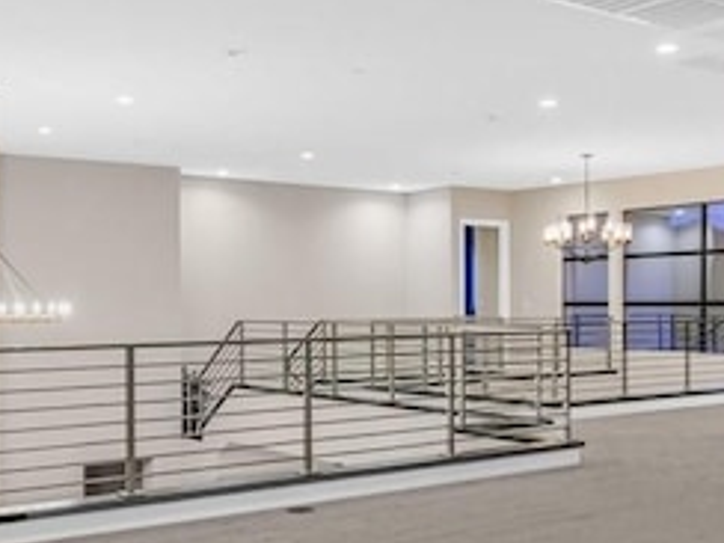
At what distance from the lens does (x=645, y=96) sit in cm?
827

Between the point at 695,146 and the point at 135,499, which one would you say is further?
the point at 695,146

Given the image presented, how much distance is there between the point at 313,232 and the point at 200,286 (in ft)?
6.38

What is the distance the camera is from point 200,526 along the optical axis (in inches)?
191

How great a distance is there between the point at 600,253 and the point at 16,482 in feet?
26.8

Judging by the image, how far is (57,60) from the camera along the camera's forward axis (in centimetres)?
681

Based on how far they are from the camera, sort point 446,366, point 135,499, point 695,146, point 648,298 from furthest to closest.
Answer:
point 648,298 > point 695,146 > point 446,366 > point 135,499

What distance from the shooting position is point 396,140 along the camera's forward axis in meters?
10.3

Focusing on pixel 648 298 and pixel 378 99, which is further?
pixel 648 298

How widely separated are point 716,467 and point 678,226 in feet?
22.8

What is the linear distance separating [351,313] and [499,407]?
17.1 ft

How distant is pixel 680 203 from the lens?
12.7 metres

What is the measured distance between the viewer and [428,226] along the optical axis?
1455 centimetres

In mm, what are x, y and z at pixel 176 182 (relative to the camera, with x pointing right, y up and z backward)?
(-2288, 1080, -11950)

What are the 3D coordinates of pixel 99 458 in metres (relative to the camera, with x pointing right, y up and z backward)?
(-3.08, -2.19, -11.24)

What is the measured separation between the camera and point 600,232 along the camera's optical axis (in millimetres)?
12091

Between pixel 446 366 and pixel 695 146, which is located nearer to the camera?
pixel 446 366

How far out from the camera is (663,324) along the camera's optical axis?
13.1m

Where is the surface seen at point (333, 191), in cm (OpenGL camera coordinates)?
(-43, 115, -1420)

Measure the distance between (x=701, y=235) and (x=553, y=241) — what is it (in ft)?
6.48

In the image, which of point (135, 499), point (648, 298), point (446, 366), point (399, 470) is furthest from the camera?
point (648, 298)

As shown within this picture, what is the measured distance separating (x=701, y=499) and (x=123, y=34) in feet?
14.6

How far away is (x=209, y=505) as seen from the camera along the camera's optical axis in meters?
5.06
